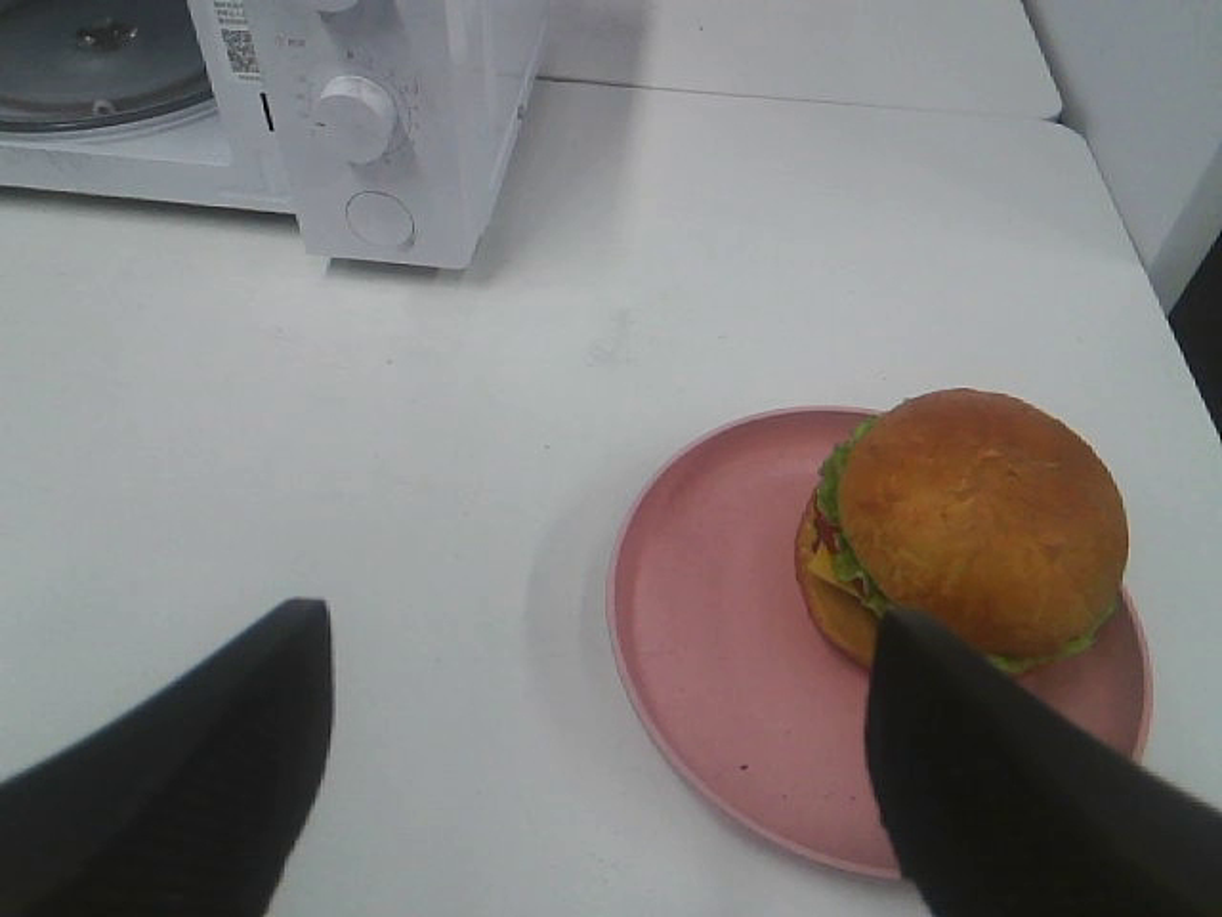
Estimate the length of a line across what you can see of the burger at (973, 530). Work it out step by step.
Physical size ≈ 11.9 cm
Opposite edges: (802, 522), (1126, 538)
Size in the image = √((1126 - 802)² + (538 - 522)²) = 324 px
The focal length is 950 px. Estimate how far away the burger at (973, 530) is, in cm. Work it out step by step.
Distance from the camera = focal length × physical size / size in the image = 950 × 11.9 / 324 = 34.9 cm
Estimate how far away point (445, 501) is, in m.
0.442
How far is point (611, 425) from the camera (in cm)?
47.5
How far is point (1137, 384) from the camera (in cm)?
50.7
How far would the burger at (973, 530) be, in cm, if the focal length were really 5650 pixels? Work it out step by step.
Distance from the camera = focal length × physical size / size in the image = 5650 × 11.9 / 324 = 207.5 cm
